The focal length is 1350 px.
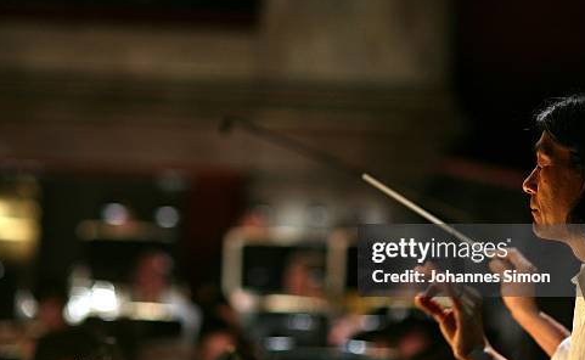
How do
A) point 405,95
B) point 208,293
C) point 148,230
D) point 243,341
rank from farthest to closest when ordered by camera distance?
point 148,230 > point 405,95 > point 208,293 > point 243,341

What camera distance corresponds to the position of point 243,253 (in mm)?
13318

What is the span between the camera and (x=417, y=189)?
37.2 feet

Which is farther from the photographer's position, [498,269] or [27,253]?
[27,253]

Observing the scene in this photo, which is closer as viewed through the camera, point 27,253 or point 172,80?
point 172,80

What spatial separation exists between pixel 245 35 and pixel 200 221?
7.77 feet

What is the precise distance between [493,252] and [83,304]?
858 centimetres

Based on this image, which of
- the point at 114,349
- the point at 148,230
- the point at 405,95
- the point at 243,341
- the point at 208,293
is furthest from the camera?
the point at 148,230

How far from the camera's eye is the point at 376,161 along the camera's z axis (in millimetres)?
11962

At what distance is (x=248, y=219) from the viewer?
1340 centimetres

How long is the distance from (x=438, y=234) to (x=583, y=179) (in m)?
0.48

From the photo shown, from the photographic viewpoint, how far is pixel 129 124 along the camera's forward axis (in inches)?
473

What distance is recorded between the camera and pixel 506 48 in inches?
481

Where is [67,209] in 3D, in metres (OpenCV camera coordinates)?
(-2.38, 0.32, 14.29)

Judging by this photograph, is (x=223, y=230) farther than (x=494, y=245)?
Yes

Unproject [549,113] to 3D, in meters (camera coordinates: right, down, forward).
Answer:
(0.66, -0.17, 3.46)

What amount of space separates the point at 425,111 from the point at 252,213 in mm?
2521

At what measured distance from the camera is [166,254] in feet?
45.9

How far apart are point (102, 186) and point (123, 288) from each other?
1.67m

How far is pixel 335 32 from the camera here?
11934 millimetres

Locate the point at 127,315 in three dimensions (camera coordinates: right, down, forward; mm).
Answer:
(-1127, 924, 9184)

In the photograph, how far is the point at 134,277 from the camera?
13.1 m

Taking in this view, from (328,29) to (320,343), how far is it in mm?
3924
